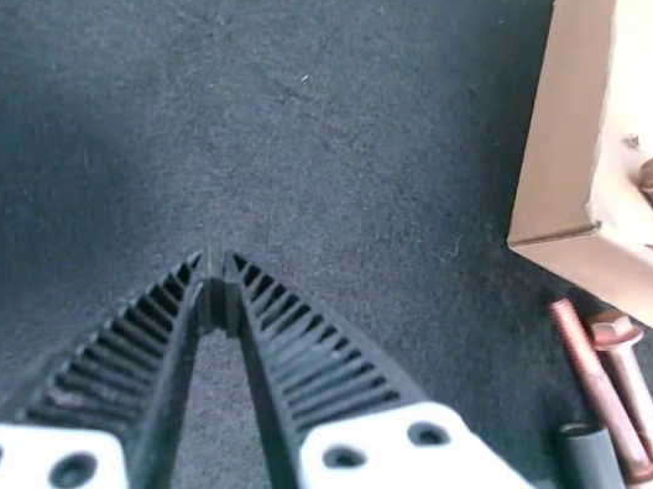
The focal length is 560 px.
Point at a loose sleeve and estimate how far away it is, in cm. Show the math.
Position in the image: (590, 458)
Edge pixels: (564, 462), (615, 452)
Span in the image = √((615 - 564)² + (462 - 452)²) = 52 px
Physical span ≈ 1.6 cm
Depth = focal length · physical span / span in the image = 560 · 1.6 / 52 = 17.2 cm
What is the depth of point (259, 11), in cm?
20.0
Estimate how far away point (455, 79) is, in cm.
22.5
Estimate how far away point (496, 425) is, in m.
0.187
